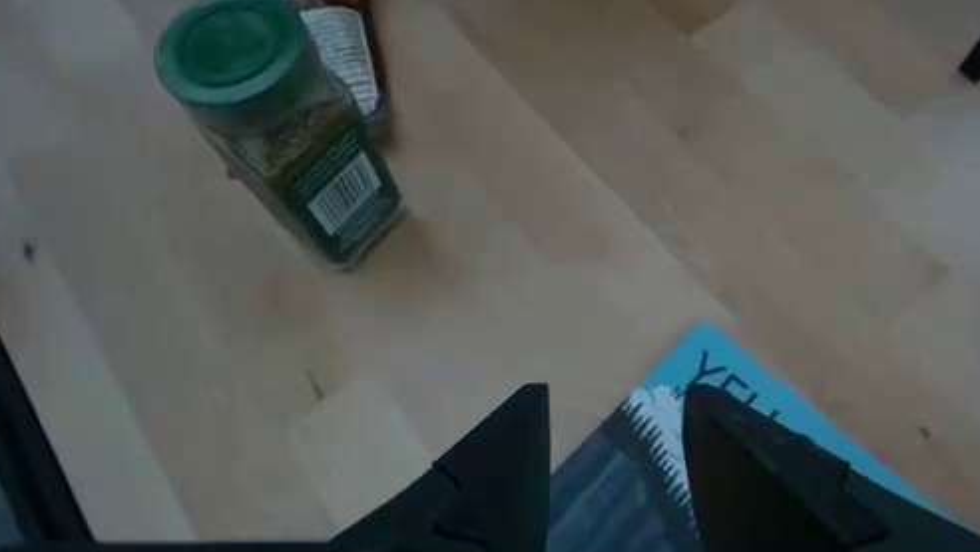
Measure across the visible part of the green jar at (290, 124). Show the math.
True size ≈ 10.8 cm
Endpoints: (198, 5), (378, 238)
Size in pixels = √((378 - 198)² + (238 - 5)²) = 294 px
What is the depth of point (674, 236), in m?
0.282
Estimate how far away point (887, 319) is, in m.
0.264
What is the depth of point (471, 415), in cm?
25.5
